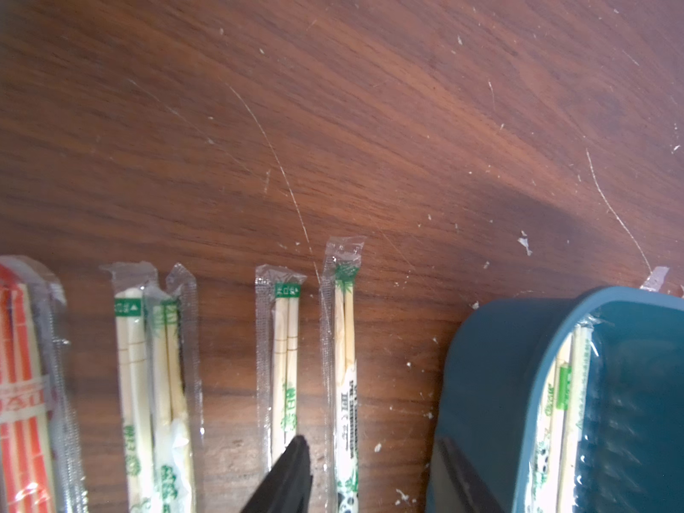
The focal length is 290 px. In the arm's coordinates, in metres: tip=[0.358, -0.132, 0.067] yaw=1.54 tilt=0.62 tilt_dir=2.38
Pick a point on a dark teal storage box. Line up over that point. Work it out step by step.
Dark teal storage box: pixel (658, 383)
Where the gripper would land: (326, 388)
Offset right in the picture ≈ 0.204 m
Offset up in the picture ≈ -0.014 m
Picture right, in the arm's axes = (cos(yaw), sin(yaw)) = (cos(1.54), sin(1.54)) = (0.031, 1.000)
Picture up, in the arm's axes = (-sin(yaw), cos(yaw)) = (-1.000, 0.031)
Move = offset right * picture right + offset up * picture up = 0.204 * (0.031, 1.000) + (-0.014) * (-1.000, 0.031) = (0.020, 0.204) m
New position = tip + move = (0.358, -0.132) + (0.020, 0.204) = (0.378, 0.072) m
Length of the move = sqrt(0.020^2 + 0.204^2) = 0.205 m
Already lined up (within 0.02 m)? 0.205 >= 0.02, so no
